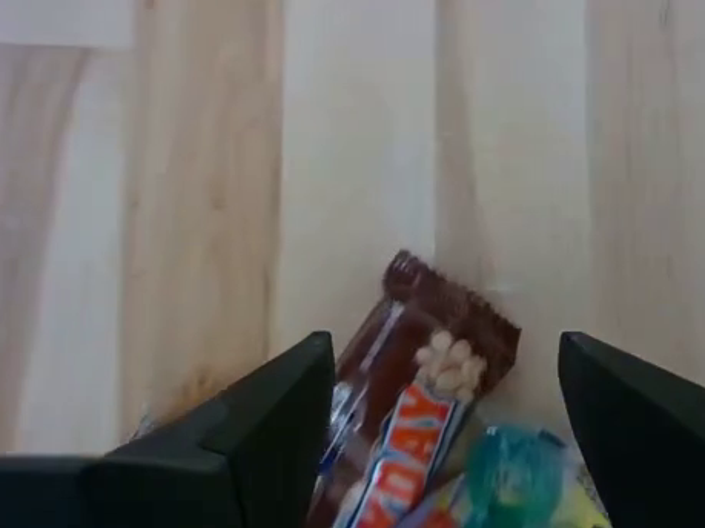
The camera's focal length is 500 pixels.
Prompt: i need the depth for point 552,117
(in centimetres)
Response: It's roughly 14.2cm from the lens.

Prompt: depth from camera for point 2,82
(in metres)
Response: It's 0.146m away.

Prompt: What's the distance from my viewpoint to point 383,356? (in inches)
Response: Somewhere near 5.0in.

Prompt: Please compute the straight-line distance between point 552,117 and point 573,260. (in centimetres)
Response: Straight line: 4.3cm.

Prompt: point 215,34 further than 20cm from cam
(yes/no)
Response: No

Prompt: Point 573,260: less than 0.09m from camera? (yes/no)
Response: No

